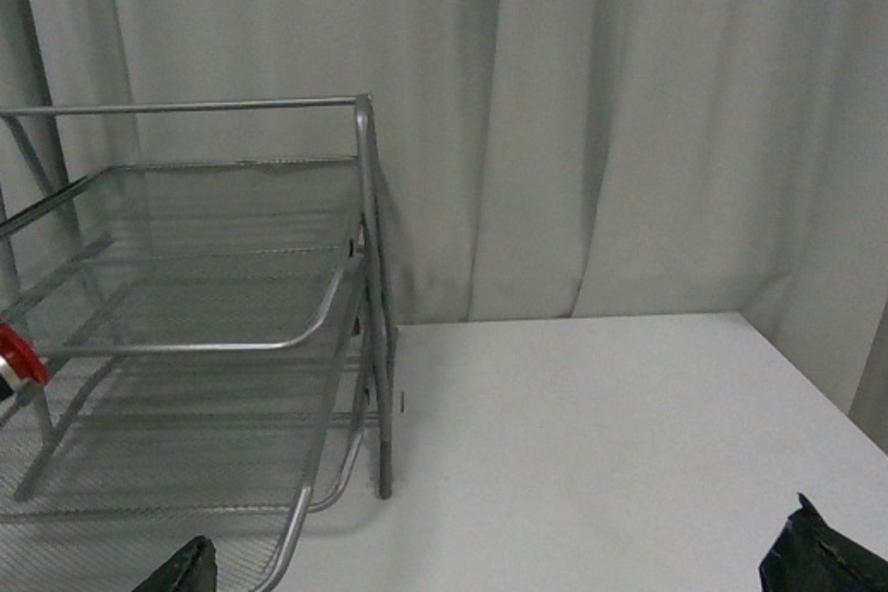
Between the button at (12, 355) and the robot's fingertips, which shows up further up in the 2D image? the button at (12, 355)
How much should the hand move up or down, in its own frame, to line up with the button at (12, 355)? 8.8cm down
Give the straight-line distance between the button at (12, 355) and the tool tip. 32.4cm
